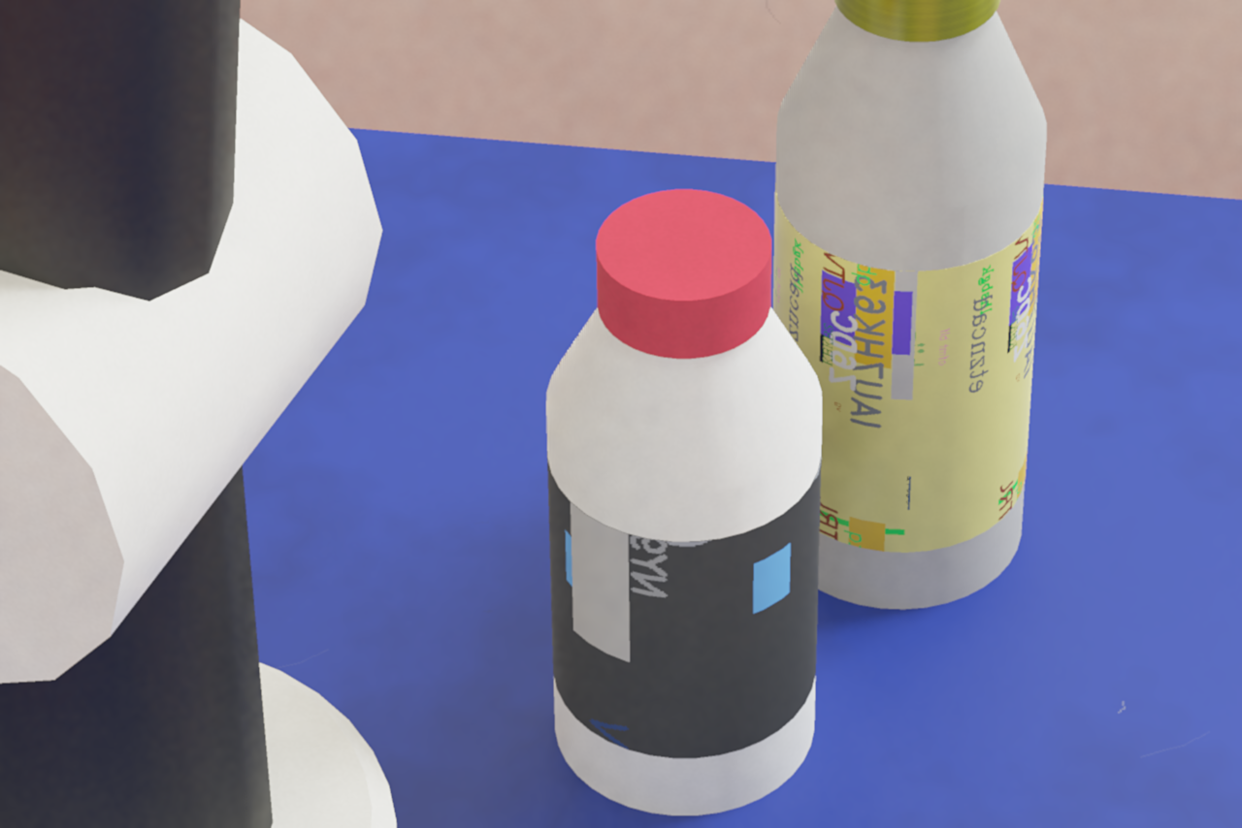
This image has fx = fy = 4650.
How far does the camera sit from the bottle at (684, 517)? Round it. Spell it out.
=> eighty centimetres
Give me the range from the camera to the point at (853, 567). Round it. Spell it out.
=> eighty-nine centimetres
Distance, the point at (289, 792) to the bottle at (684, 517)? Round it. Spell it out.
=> eight centimetres
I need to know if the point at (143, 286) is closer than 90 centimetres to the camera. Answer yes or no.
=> yes
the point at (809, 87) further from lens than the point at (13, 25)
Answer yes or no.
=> yes
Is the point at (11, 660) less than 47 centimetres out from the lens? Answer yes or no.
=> no
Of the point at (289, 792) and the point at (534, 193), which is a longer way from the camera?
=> the point at (534, 193)
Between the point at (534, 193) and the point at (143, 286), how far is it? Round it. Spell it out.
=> thirty-one centimetres
